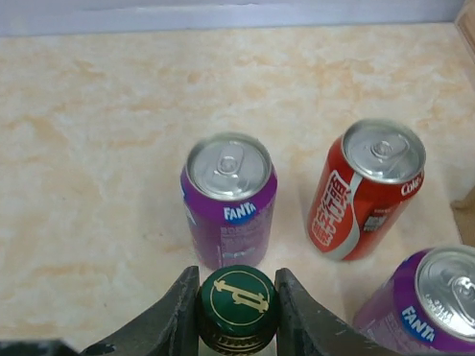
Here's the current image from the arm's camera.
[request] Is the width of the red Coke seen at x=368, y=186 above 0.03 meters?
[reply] yes
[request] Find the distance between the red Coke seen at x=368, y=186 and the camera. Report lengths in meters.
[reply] Close to 0.236 meters.
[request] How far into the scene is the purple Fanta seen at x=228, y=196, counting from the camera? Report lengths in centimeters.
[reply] About 22.8 centimeters.
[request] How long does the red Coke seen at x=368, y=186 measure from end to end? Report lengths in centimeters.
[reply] 11.8 centimeters, roughly.
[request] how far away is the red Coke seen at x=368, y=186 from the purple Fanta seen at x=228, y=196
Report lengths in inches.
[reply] Best guess: 3.5 inches.
